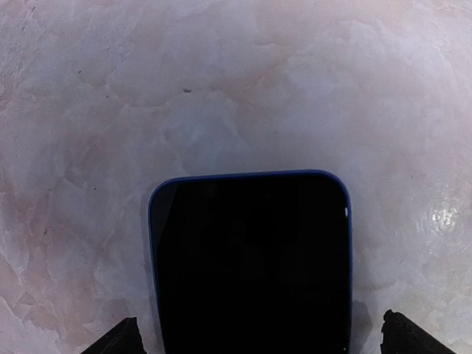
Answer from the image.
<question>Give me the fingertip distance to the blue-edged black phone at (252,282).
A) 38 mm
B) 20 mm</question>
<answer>B) 20 mm</answer>
